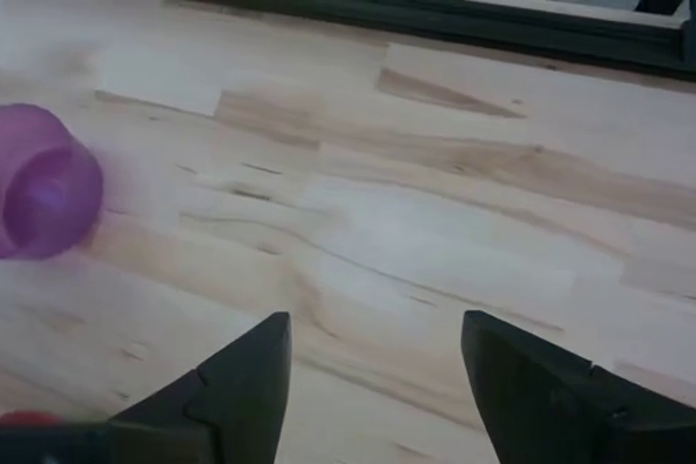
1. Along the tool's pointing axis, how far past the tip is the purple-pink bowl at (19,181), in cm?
24.7 cm.
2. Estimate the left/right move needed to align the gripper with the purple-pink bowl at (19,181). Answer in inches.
Left by 10.2 in.
